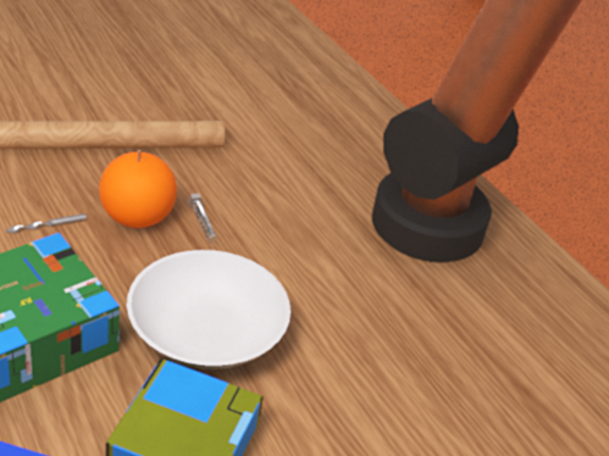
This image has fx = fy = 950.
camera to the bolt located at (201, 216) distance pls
Around 80.0 centimetres

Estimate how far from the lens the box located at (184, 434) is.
Around 60.0 centimetres

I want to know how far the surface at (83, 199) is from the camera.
Around 81.2 centimetres

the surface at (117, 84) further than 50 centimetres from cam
Yes

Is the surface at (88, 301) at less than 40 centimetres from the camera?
No

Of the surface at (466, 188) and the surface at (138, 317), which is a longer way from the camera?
The surface at (466, 188)

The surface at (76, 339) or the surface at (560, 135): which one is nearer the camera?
The surface at (76, 339)

